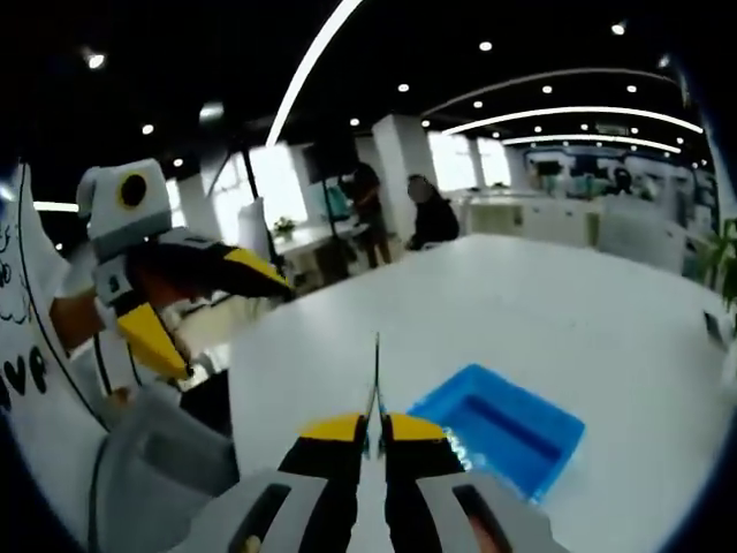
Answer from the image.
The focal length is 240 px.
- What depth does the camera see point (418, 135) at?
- Roughly 361.6 cm
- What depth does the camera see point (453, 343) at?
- Roughly 41.5 cm
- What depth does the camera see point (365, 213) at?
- Roughly 247.5 cm
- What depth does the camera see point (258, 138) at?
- Roughly 342.1 cm
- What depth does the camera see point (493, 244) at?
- Roughly 91.5 cm
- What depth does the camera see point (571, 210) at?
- Roughly 169.8 cm
